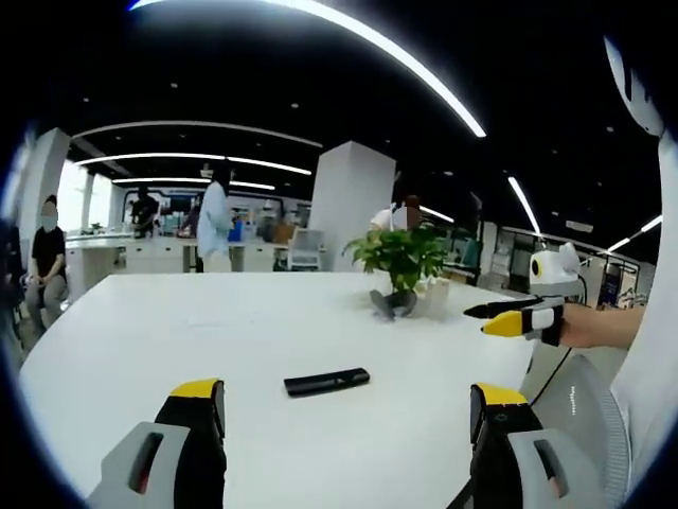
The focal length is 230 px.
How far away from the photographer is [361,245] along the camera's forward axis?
2.720ft

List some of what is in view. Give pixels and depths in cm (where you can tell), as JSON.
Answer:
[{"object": "slim black remote control", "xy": [326, 381], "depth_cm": 33.7}, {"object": "white table", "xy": [159, 339]}, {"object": "potted green plant", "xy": [406, 255], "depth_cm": 74.5}]

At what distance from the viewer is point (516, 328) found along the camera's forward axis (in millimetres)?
194

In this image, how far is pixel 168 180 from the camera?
11.244ft

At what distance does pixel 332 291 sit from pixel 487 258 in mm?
5453

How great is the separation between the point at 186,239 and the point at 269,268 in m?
1.14

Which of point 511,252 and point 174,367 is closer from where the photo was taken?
point 174,367

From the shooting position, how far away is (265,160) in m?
4.00

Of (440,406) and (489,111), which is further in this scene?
(489,111)

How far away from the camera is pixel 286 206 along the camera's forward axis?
4912 mm

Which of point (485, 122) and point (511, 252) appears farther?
point (511, 252)

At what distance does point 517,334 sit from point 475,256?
1.80 m

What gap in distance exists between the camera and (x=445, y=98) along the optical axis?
4.817 feet

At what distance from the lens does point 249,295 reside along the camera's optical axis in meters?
0.74

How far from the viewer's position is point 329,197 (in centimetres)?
324.0

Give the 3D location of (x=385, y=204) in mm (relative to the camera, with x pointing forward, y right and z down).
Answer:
(3304, 525, -1070)

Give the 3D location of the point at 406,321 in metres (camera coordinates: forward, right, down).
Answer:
(0.699, 0.179, 0.155)

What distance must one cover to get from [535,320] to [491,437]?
207mm
